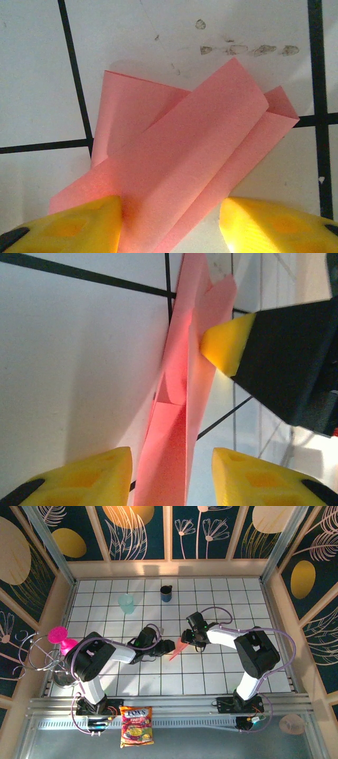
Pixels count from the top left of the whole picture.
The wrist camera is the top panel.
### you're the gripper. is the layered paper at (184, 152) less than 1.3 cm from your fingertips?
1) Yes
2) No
2

